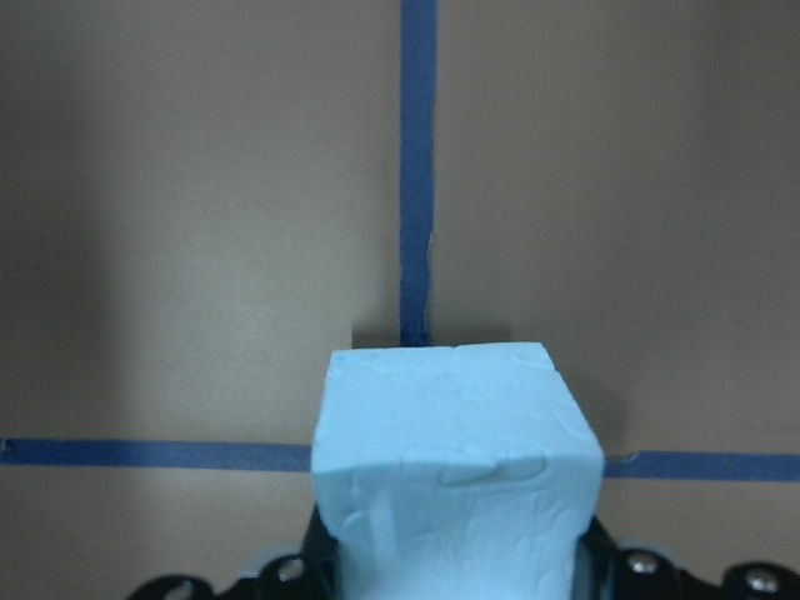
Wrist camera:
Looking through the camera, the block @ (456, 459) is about 0.12 metres away.
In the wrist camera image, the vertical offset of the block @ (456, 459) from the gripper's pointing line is 0.03 metres up.
